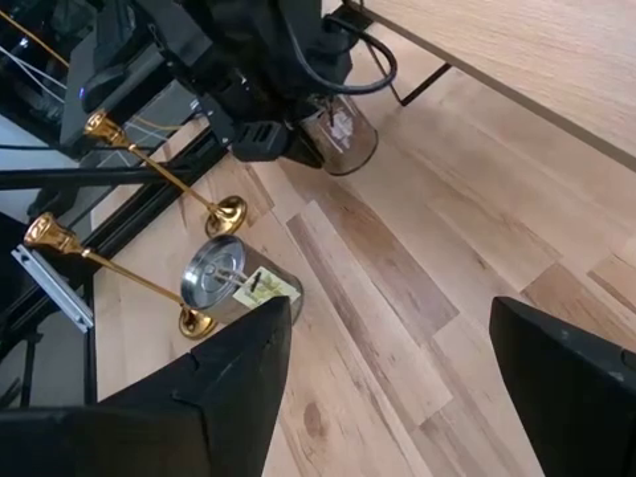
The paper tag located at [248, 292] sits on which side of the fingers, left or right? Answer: Left.
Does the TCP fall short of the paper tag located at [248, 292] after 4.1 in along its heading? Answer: Yes.
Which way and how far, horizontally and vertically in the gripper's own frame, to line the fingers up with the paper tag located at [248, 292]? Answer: 4.1 in left / 4.6 in down.
